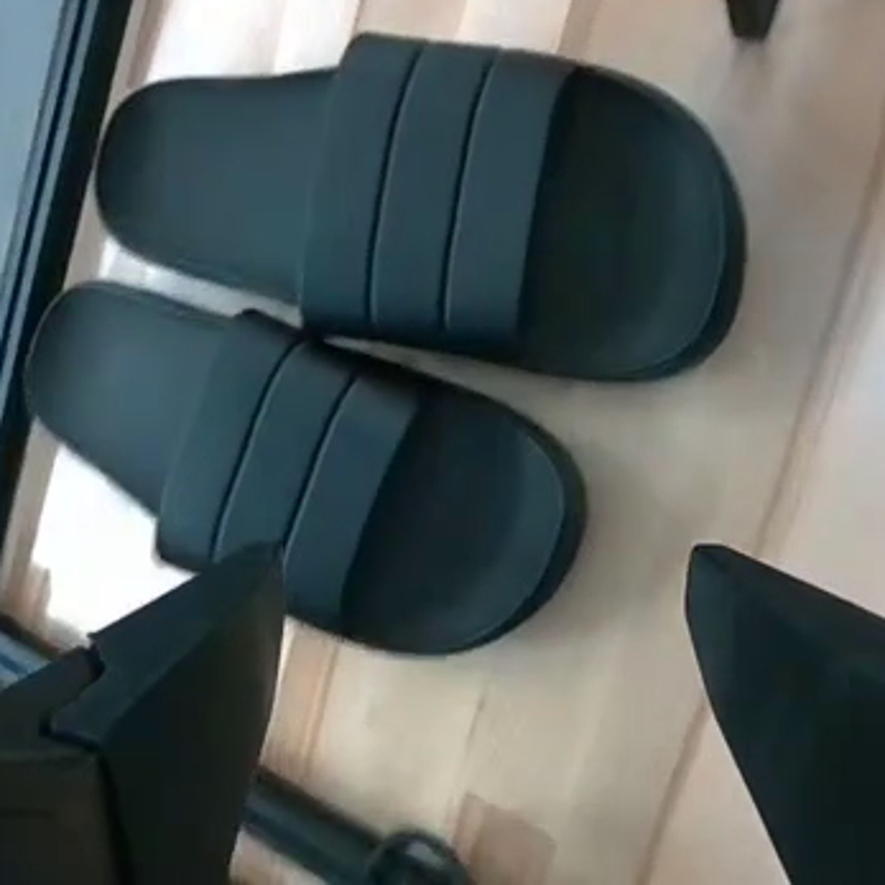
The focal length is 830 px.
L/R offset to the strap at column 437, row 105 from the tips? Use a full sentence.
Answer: Compared with the fingertips, the strap at column 437, row 105 sits off to the side by 0.003 m left.
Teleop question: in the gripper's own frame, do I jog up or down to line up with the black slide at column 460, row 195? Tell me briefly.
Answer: The gripper should go up.
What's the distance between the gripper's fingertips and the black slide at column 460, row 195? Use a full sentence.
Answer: The straight-line distance between the gripper tips and the black slide at column 460, row 195 is 0.188 m.
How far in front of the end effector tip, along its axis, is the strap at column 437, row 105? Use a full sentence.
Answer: In the gripper's forward direction, the gap from the tips to the strap at column 437, row 105 measures 0.199 m.
